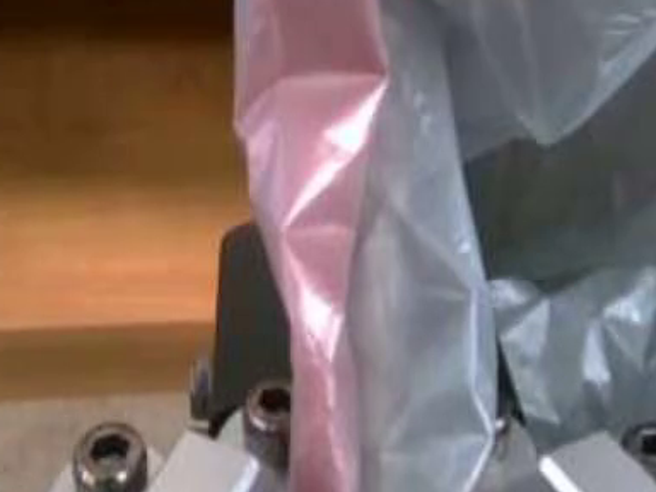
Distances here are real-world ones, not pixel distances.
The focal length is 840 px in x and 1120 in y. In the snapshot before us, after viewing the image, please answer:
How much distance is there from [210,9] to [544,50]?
51.4cm

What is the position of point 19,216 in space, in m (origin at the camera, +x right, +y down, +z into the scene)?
(-0.179, -0.013, 0.470)

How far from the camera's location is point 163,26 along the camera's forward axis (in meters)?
0.588

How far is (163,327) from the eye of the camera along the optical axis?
0.459 metres

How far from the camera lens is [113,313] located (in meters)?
0.451

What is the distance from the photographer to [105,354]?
471 millimetres

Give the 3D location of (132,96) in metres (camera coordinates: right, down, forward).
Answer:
(-0.131, -0.075, 0.545)

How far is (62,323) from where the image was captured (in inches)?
17.31

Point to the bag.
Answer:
[352,286]

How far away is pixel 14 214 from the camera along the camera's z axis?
0.471 m

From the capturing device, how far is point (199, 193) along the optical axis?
51.1 cm

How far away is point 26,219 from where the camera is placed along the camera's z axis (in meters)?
0.471
